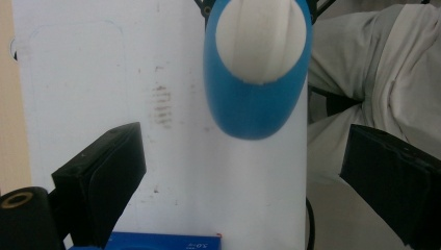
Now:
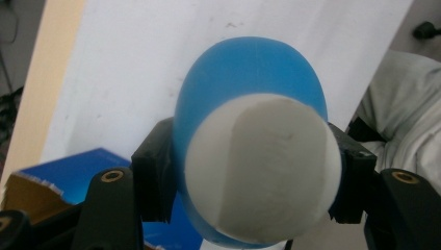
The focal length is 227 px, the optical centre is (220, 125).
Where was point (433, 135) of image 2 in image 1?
[395, 82]
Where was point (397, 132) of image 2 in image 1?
[366, 91]
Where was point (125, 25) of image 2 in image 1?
[67, 109]
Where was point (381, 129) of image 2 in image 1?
[350, 94]
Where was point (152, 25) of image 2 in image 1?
[91, 99]
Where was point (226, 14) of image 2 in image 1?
[150, 60]
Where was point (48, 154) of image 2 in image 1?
out of view
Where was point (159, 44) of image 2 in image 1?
[104, 113]
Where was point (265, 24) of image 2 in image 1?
[189, 54]
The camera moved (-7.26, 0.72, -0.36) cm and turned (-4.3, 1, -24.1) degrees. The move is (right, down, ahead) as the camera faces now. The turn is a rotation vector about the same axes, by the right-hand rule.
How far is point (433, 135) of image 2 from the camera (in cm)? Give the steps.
Same point in image 1: (395, 82)
Lens distortion: small
Without the rotation = (395, 82) rotated by (4.3, -1, 24.1) degrees = (395, 140)
Shift in x = 395 - 433 = -38 px
Pixels from centre = 395 - 220 = 175 px
Depth = (focal length * move right - pixels from centre * move ahead) / shift = (227 * (-7.26) - 175 * (-0.36)) / (-38) = (-1648.02 - (-63)) / (-38) = -1585.02 / (-38) = 41.7 cm
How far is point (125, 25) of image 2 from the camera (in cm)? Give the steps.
Same point in image 1: (67, 109)
Lens distortion: small
Without the rotation = (67, 109) rotated by (4.3, -1, 24.1) degrees = (82, 28)
Shift in x = 82 - 125 = -43 px
Pixels from centre = 82 - 220 = -138 px
Depth = (focal length * move right - pixels from centre * move ahead) / shift = (227 * (-7.26) - (-138) * (-0.36)) / (-43) = (-1648.02 - 49.68) / (-43) = -1697.7 / (-43) = 39.5 cm
